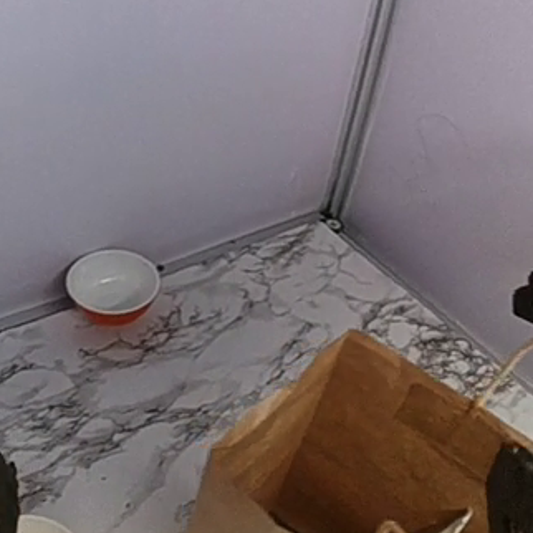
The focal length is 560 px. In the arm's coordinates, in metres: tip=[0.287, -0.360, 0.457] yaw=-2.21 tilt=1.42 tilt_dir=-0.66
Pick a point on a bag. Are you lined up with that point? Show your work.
Bag: pixel (364, 444)
Where the gripper would land, going straight down: below the picture
Error right in the picture ≈ 0.114 m
Error up in the picture ≈ 0.151 m
Picture right, in the arm's axes = (cos(yaw), sin(yaw)) = (cos(-2.21), sin(-2.21)) = (-0.597, -0.803)
Picture up, in the arm's axes = (-sin(yaw), cos(yaw)) = (0.803, -0.597)
Move = error right × picture right + error up × picture up = 0.114 × (-0.597, -0.803) + 0.151 × (0.803, -0.597) = (0.053, -0.182) m
Goal = tip + move = (0.287, -0.360) + (0.053, -0.182) = (0.340, -0.542) m
Distance to move = √(0.053² + (-0.182)²) = 0.190 m
Lined up (within 0.02 m)? 0.190 ≥ 0.02, so no
